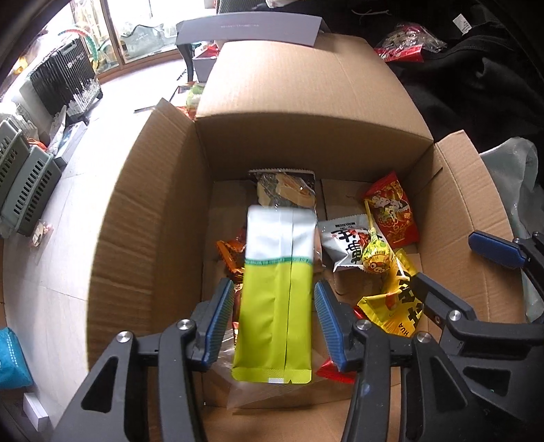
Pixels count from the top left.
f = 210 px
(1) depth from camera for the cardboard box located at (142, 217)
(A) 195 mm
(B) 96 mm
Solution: (B) 96 mm
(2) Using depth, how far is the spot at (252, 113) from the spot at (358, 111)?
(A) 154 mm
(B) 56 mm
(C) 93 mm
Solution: (C) 93 mm
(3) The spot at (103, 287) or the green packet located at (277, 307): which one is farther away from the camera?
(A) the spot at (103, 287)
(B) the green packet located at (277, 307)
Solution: (B) the green packet located at (277, 307)
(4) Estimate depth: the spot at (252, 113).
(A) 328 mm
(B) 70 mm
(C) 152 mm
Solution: (C) 152 mm
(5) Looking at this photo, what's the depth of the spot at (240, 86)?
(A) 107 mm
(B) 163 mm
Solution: (B) 163 mm
